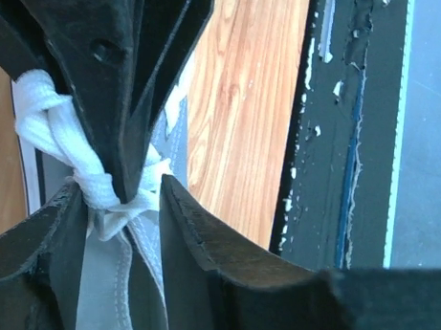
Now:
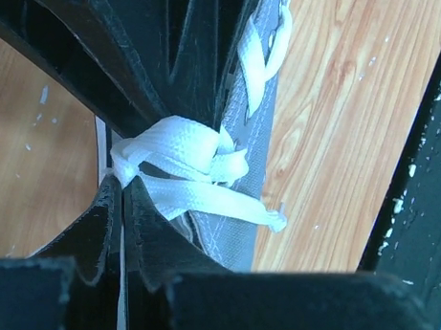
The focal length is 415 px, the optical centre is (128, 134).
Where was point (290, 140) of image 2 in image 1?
[196, 157]
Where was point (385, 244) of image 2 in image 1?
[284, 239]
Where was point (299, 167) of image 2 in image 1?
[207, 181]
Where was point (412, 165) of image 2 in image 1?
[293, 168]
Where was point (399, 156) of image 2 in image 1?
[282, 160]
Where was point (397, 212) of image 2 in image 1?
[288, 210]
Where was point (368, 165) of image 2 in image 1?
[261, 172]
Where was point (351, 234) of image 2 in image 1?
[256, 235]
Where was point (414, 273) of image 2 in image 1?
[309, 261]
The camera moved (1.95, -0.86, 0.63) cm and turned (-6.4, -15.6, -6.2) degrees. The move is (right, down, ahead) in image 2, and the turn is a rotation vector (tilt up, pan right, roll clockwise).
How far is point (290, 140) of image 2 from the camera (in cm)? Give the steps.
Match in image 1: (196, 157)
Lens distortion: small
Corrected for the turn = (196, 157) rotated by (6.4, 15.6, 6.2) degrees = (320, 125)
Disparity in x = 320 − 290 = 30 px
Pixels from centre = 320 − 128 = 192 px
Depth = (focal length × move right − pixels from centre × move ahead) / disparity = (415 × 1.95 − 192 × 0.63) / 30 = (809.25 − 120.96) / 30 = 688.29 / 30 = 22.9 cm
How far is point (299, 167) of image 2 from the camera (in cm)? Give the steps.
Match in image 1: (207, 181)
Lens distortion: small
Corrected for the turn = (207, 181) rotated by (6.4, 15.6, 6.2) degrees = (329, 152)
Disparity in x = 329 − 299 = 30 px
Pixels from centre = 329 − 128 = 201 px
Depth = (focal length × move right − pixels from centre × move ahead) / disparity = (415 × 1.95 − 201 × 0.63) / 30 = (809.25 − 126.63) / 30 = 682.62 / 30 = 22.8 cm
